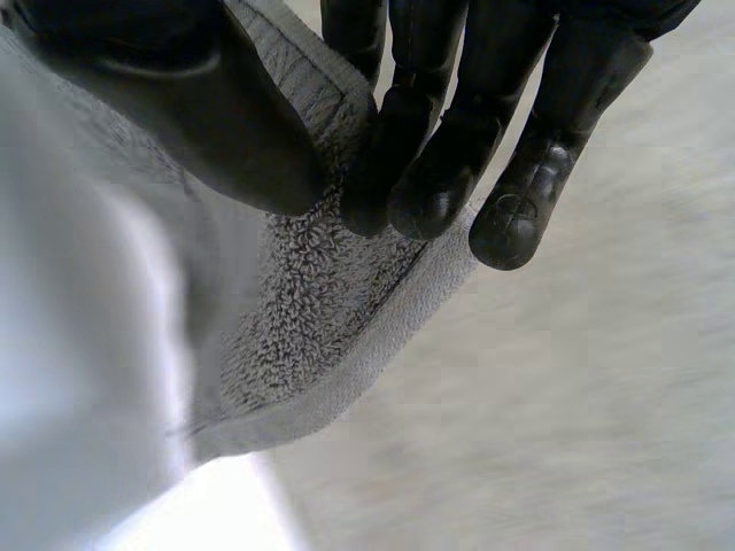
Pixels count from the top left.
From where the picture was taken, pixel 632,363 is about 18.8 inches away.
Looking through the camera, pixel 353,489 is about 21.4 inches away.
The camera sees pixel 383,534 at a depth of 21.0 inches.
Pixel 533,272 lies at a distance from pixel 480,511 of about 10.9 inches.
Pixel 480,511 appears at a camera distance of 20.0 inches.
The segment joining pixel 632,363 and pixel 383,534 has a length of 13.5 inches.
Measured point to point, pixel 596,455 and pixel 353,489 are 11.0 inches apart.
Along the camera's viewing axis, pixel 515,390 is 19.9 inches out.
